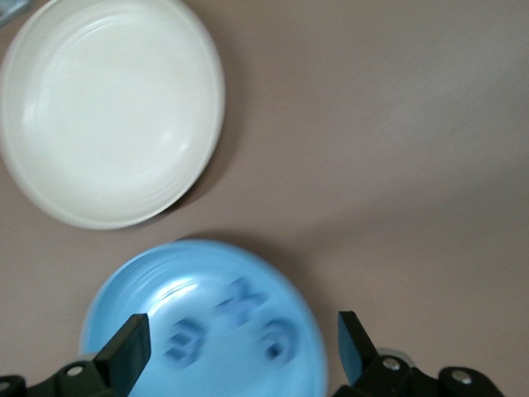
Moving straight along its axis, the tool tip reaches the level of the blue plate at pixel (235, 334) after 99 mm.
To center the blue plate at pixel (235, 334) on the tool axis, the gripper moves 14 mm to the left and 66 mm down.
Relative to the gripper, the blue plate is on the left.
